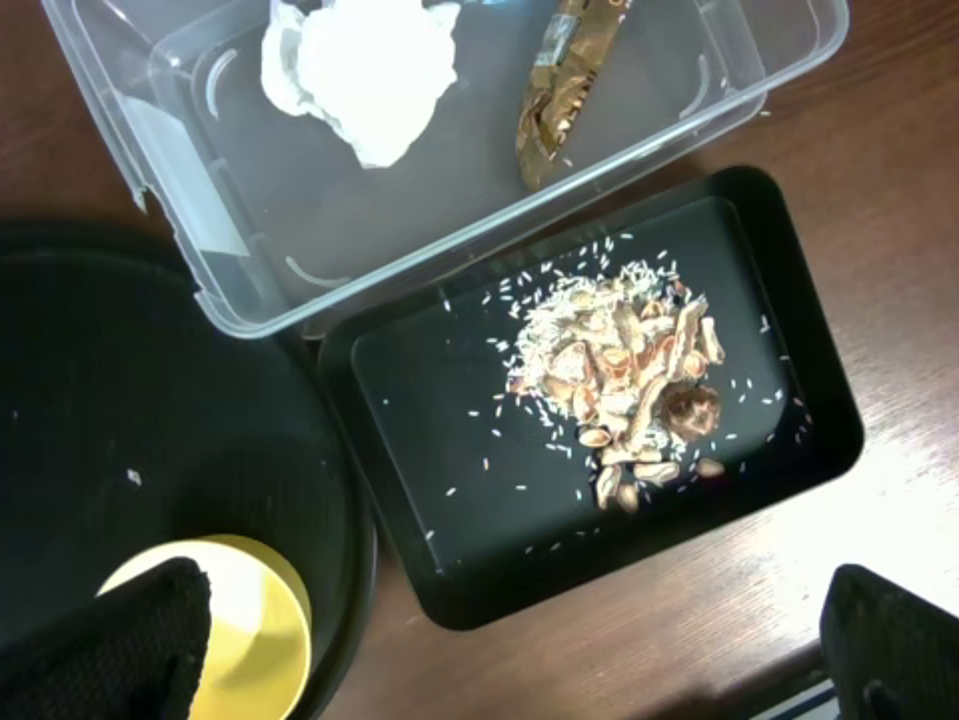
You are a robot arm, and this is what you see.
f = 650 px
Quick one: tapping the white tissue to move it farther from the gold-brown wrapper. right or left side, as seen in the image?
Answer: Right.
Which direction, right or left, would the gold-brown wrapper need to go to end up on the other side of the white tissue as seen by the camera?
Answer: Left.
